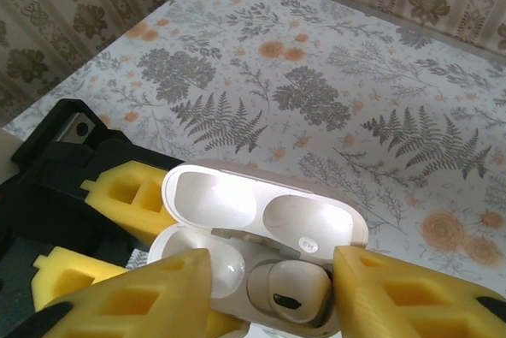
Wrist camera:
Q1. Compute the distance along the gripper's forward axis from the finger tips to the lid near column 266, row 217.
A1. ~0.5 centimeters

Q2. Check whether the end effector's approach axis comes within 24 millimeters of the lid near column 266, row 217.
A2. Yes

